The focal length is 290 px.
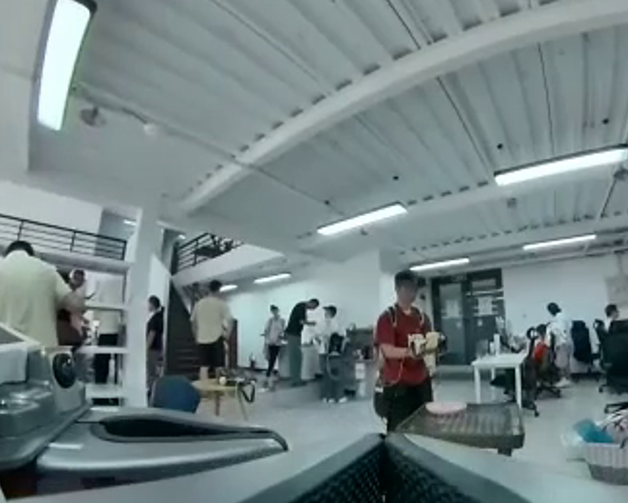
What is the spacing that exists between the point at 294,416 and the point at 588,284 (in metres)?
5.275

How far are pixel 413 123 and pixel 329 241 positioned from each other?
9.398 feet

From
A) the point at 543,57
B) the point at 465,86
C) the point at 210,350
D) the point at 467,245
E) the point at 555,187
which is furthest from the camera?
the point at 467,245

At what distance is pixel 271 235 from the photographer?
495.9 cm

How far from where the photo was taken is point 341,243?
5075 mm

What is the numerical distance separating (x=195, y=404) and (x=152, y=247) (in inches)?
81.86

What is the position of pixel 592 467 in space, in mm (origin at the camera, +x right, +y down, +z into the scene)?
(1522, 1209, 904)

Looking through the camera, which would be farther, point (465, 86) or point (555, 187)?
point (555, 187)

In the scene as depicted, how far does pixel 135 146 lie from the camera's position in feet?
9.194

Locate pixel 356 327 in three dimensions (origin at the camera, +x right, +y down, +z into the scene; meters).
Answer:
(0.692, 1.267, 4.766)

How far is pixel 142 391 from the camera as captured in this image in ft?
9.971

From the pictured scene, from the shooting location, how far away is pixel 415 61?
1662 millimetres

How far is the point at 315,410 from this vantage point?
3.991m

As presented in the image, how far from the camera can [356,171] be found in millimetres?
3211

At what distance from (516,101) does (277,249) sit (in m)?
3.969

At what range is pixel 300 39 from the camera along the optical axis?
174.5 centimetres

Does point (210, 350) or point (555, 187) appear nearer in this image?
point (555, 187)

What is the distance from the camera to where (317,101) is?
2.257m

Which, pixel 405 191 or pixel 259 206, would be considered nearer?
pixel 405 191

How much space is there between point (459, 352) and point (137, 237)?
5120 mm

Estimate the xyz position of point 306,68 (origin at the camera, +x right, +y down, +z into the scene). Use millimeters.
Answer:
(-97, -1278, 1961)

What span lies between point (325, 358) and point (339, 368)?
0.299m

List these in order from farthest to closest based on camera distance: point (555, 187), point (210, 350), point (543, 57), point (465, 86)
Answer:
point (210, 350)
point (555, 187)
point (465, 86)
point (543, 57)
